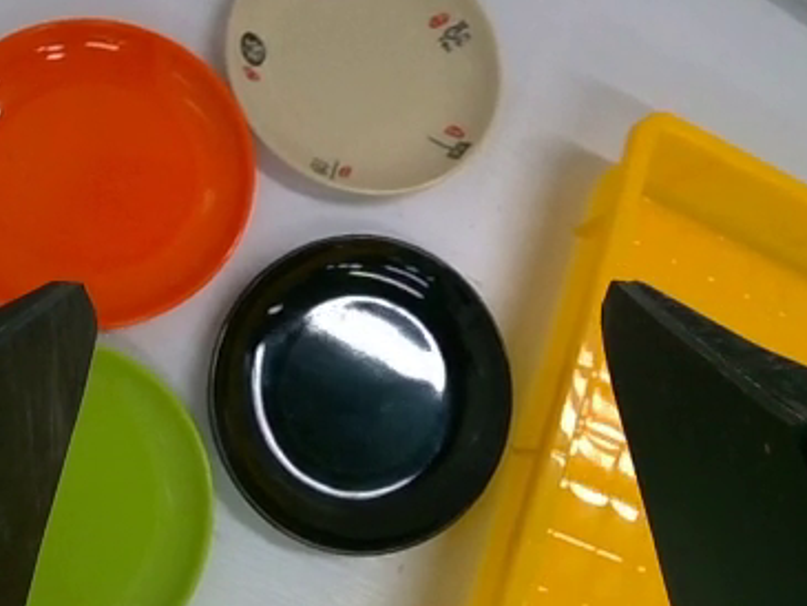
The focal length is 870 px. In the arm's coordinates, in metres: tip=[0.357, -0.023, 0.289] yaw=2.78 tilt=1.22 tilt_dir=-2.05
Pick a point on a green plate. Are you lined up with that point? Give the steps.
Green plate: pixel (133, 512)
Spot straight below the gripper: (192, 414)
Gap right in the image ~ -0.023 m
Gap up in the image ~ -0.043 m
Image right, in the arm's axes = (cos(yaw), sin(yaw)) = (cos(2.78), sin(2.78)) = (-0.935, 0.354)
Image up, in the arm's axes = (-sin(yaw), cos(yaw)) = (-0.354, -0.935)
Move = gap right * image right + gap up * image up = -0.023 * (-0.935, 0.354) + (-0.043) * (-0.354, -0.935) = (0.037, 0.032) m
New position = tip + move = (0.357, -0.023) + (0.037, 0.032) = (0.394, 0.009) m
Distance to move = sqrt(0.037**2 + 0.032**2) = 0.049 m
Lined up (within 0.02 m)? 0.049 >= 0.02, so no
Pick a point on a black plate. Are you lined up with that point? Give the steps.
Black plate: pixel (359, 385)
Spot straight below the gripper: (192, 414)
Gap right in the image ~ 0.079 m
Gap up in the image ~ 0.014 m
Image right, in the arm's axes = (cos(yaw), sin(yaw)) = (cos(2.78), sin(2.78)) = (-0.935, 0.354)
Image up, in the arm's axes = (-sin(yaw), cos(yaw)) = (-0.354, -0.935)
Move = gap right * image right + gap up * image up = 0.079 * (-0.935, 0.354) + 0.014 * (-0.354, -0.935) = (-0.079, 0.015) m
New position = tip + move = (0.357, -0.023) + (-0.079, 0.015) = (0.278, -0.008) m
Distance to move = sqrt((-0.079)**2 + 0.015**2) = 0.080 m
Lined up (within 0.02 m)? 0.080 >= 0.02, so no
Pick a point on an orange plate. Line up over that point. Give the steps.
Orange plate: pixel (85, 149)
Spot straight below the gripper: (192, 414)
Gap right in the image ~ -0.058 m
Gap up in the image ~ 0.122 m
Image right, in the arm's axes = (cos(yaw), sin(yaw)) = (cos(2.78), sin(2.78)) = (-0.935, 0.354)
Image up, in the arm's axes = (-sin(yaw), cos(yaw)) = (-0.354, -0.935)
Move = gap right * image right + gap up * image up = -0.058 * (-0.935, 0.354) + 0.122 * (-0.354, -0.935) = (0.011, -0.135) m
New position = tip + move = (0.357, -0.023) + (0.011, -0.135) = (0.368, -0.158) m
Distance to move = sqrt(0.011**2 + (-0.135)**2) = 0.135 m
Lined up before moving (within 0.02 m)? 0.135 >= 0.02, so no
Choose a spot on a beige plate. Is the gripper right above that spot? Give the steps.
Beige plate: pixel (363, 54)
Spot straight below the gripper: (192, 414)
Gap right in the image ~ 0.080 m
Gap up in the image ~ 0.192 m
Image right, in the arm's axes = (cos(yaw), sin(yaw)) = (cos(2.78), sin(2.78)) = (-0.935, 0.354)
Image up, in the arm's axes = (-sin(yaw), cos(yaw)) = (-0.354, -0.935)
Move = gap right * image right + gap up * image up = 0.080 * (-0.935, 0.354) + 0.192 * (-0.354, -0.935) = (-0.143, -0.151) m
New position = tip + move = (0.357, -0.023) + (-0.143, -0.151) = (0.214, -0.174) m
Distance to move = sqrt((-0.143)**2 + (-0.151)**2) = 0.208 m
Lined up (within 0.02 m)? 0.208 >= 0.02, so no
